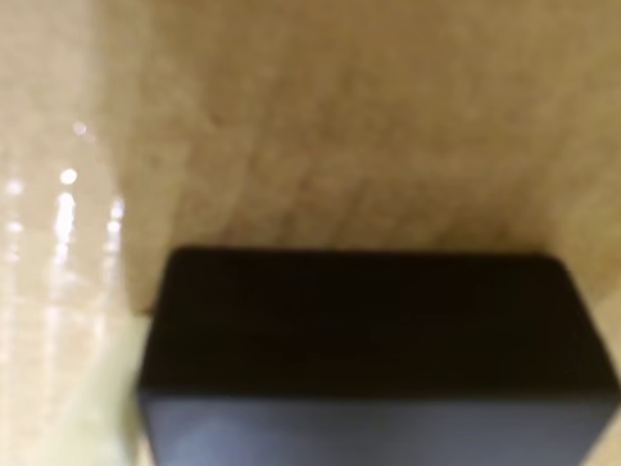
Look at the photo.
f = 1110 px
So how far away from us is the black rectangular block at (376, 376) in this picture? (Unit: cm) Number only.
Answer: 9.1
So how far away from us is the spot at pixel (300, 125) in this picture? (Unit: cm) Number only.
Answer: 9.3
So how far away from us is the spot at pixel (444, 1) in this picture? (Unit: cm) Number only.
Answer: 8.5
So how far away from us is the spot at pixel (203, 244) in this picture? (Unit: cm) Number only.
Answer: 10.3
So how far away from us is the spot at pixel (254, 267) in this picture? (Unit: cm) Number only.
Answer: 10.0
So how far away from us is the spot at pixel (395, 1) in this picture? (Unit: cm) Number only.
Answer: 8.5
